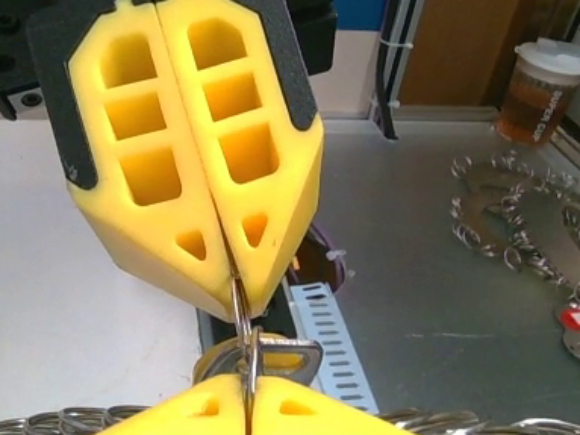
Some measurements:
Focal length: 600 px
Query: With pixel rows counted downward from the top edge, which has the smaller row number, the cup or the red tag at (579, 317)?
A: the cup B: the red tag
Result: A
Query: In which direction, right or left, would the cup travel across the frame if it were brought toward the middle?
A: right B: left
Result: B
Query: After spinning the image a half circle, would the red tag at (579, 317) lie right or left of centre?
A: left B: right
Result: A
